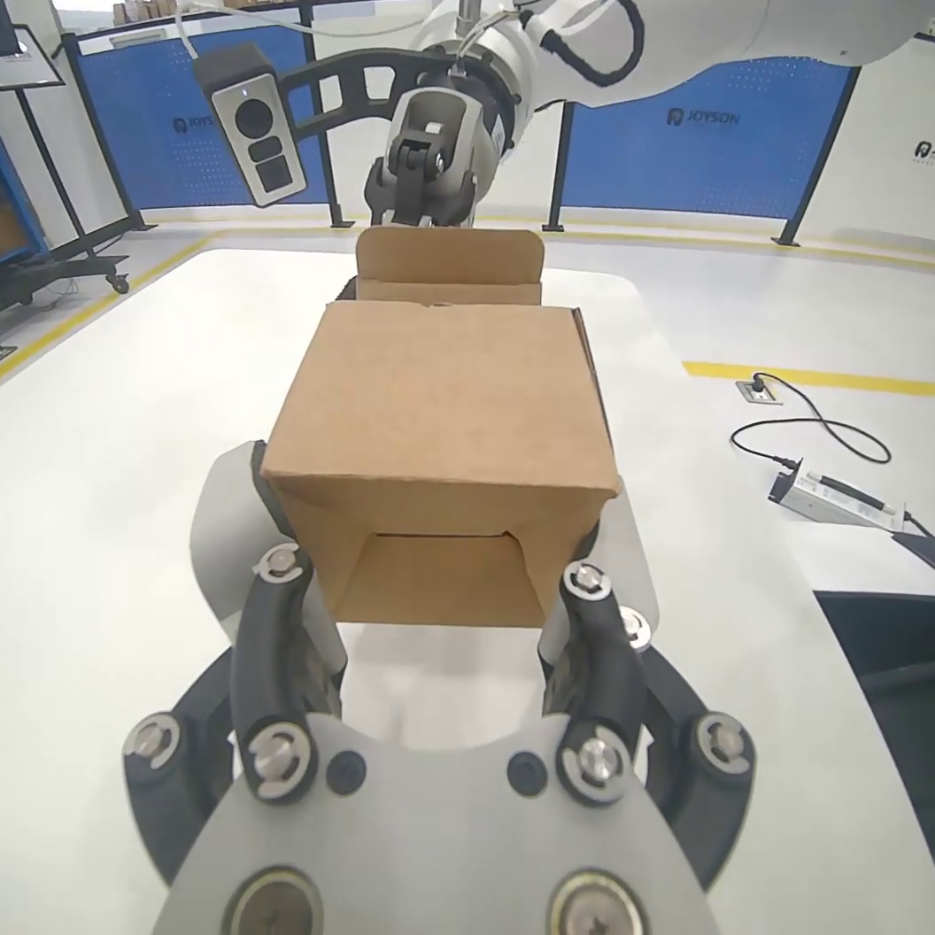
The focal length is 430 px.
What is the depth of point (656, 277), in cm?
214.2
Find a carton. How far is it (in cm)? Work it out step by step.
Position in the image: (449, 399)
Opposite edges: (264, 457), (616, 470)
Apparent size = √((616 − 264)² + (470 − 457)²) = 352 px
Physical size ≈ 7.8 cm
Depth = focal length × physical size ÷ apparent size = 430 × 7.8 ÷ 352 = 9.5 cm
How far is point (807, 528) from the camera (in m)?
0.584
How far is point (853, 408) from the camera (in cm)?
132.2
